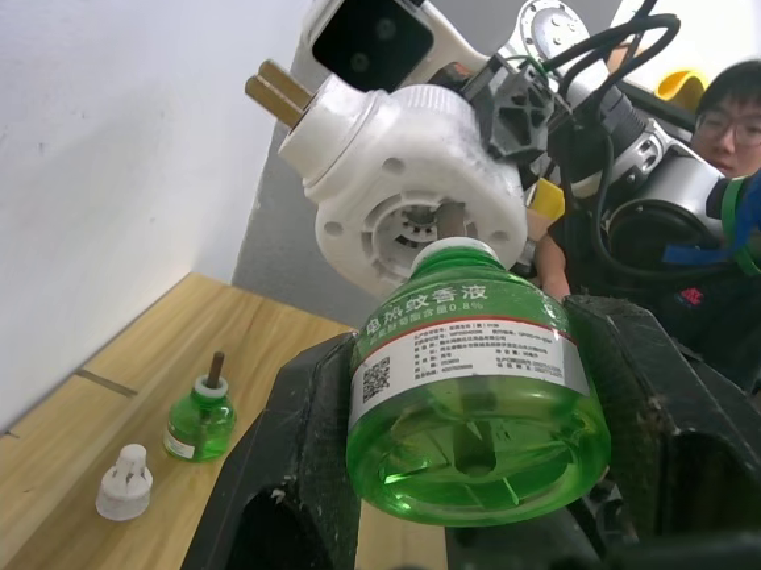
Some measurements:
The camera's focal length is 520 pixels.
The actual distance between the person @ column 757, row 107 and the white cap @ column 125, row 482 is close to 105 cm.
The estimated depth of the white cap @ column 125, row 482 from the camera is 27 cm.
The length of the white cap @ column 125, row 482 is about 4 cm.
The bottle @ column 473, row 390 has a depth from the camera of 7 cm.
